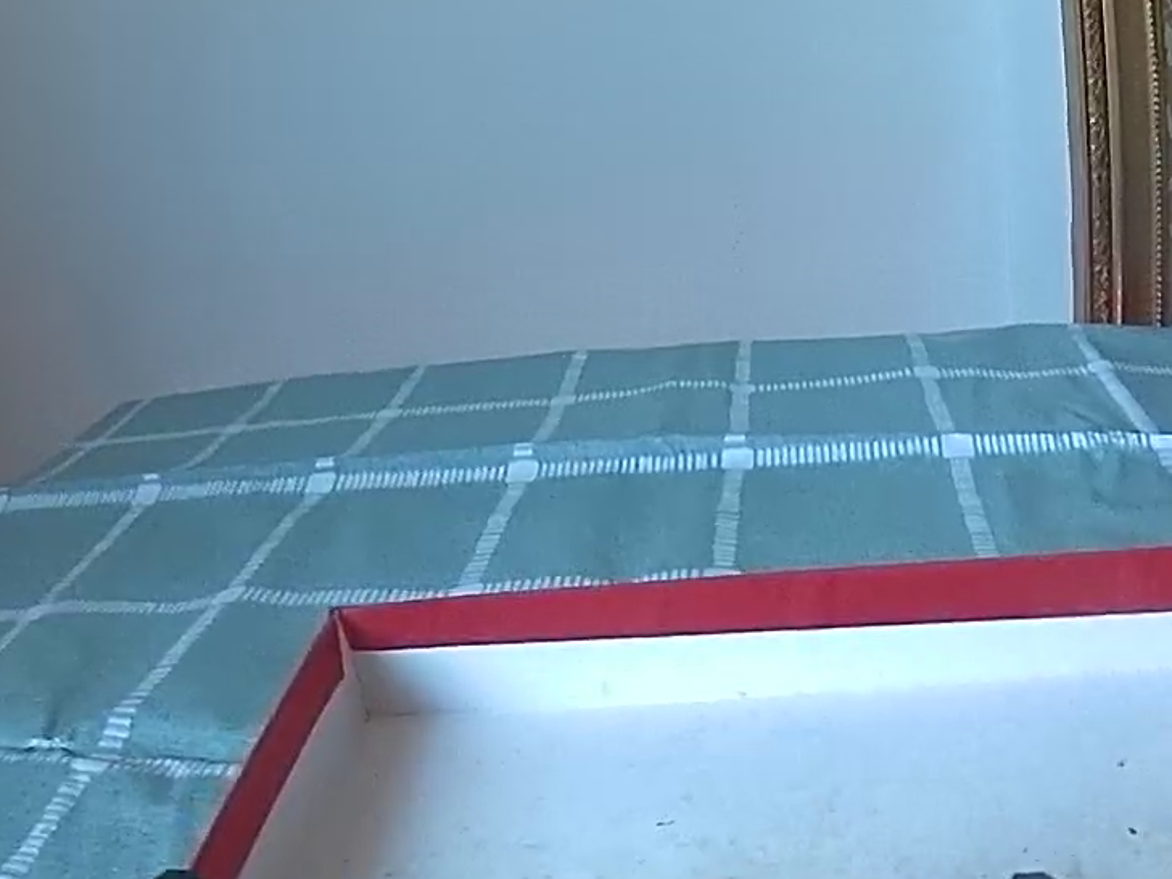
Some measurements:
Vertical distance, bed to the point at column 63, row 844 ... 0 mm
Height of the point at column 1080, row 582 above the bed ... 28 mm
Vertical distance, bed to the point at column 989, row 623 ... 20 mm
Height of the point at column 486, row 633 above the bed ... 26 mm
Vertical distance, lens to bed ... 181 mm
